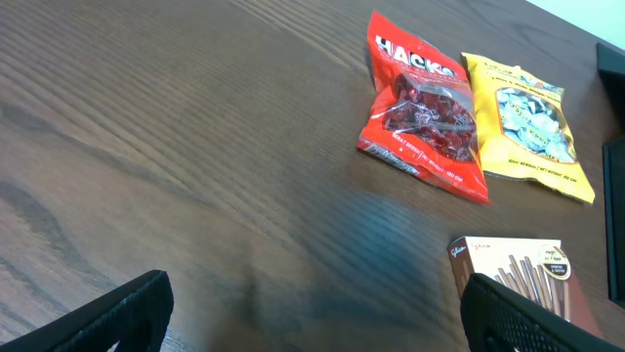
If the camera image were flipped horizontally, on which side of the yellow packet near (523,132) would the red packet near (420,132) appear, left or right? Format: JSON
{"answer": "right"}
If a robot asked for the item further right, in the camera's view, chose wrongly, which did it take, the yellow packet near (523,132) or the red packet near (420,132)? Format: JSON
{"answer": "the red packet"}
